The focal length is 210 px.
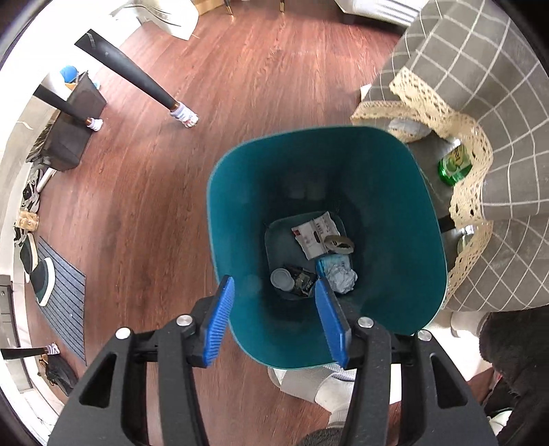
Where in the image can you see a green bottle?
[454,164]

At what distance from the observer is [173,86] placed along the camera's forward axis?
0.594m

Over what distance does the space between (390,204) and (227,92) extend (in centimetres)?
58.3

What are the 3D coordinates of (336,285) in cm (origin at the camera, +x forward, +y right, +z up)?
(38.8, 12.5, -11.4)

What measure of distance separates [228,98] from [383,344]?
2.249 feet

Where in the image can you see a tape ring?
[339,243]

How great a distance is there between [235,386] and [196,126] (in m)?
0.718

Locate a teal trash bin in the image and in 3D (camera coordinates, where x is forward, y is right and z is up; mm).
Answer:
(240, 213), at (274, -43, 18)

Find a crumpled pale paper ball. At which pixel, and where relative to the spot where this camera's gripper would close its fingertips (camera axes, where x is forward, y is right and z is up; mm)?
[339, 278], offset (260, 131, -65)

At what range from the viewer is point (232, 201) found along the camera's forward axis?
0.241 metres

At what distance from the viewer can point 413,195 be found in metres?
0.199

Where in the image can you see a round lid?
[281,279]

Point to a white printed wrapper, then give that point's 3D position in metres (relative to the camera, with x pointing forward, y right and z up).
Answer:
(316, 233), at (0.445, 0.093, -0.014)

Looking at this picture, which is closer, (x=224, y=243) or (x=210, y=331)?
(x=210, y=331)

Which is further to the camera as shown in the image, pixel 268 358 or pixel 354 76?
pixel 354 76

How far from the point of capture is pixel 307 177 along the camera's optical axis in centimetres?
30.3

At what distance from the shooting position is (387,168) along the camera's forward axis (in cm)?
22.7

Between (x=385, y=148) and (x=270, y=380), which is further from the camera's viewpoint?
(x=270, y=380)

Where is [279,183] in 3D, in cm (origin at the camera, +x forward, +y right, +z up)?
(30.4, 1.0, 6.3)

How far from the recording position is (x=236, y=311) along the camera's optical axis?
0.190 meters

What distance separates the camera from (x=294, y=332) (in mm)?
248

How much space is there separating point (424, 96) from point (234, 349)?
22.21 inches

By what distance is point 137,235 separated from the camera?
0.495 metres
